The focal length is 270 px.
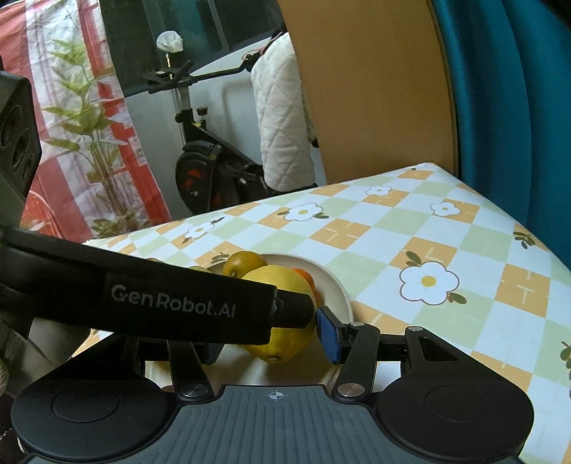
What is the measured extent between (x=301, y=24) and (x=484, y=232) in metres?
0.51

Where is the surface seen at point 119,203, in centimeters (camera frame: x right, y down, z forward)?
(-67.0, -20.5, 99.8)

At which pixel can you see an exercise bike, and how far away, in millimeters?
[207,160], 1175 millimeters

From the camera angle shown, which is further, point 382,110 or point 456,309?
point 382,110

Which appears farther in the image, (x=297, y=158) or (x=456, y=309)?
(x=297, y=158)

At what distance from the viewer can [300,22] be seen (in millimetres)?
397

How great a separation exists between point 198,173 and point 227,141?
0.31m

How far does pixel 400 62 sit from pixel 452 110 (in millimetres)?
130

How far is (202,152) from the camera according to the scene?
1.18m

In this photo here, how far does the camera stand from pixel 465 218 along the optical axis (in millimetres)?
257

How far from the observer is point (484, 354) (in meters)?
0.13

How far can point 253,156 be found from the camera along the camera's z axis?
4.606 ft

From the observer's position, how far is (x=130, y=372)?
0.195 feet

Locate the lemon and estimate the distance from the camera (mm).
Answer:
(281,342), 140 mm

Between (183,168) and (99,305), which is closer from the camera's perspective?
(99,305)

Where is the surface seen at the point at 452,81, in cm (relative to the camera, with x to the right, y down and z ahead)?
(31.8, -30.4, 32.6)

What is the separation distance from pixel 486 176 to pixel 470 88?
16.3cm

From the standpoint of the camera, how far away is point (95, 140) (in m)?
0.85

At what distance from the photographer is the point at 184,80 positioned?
0.99 meters
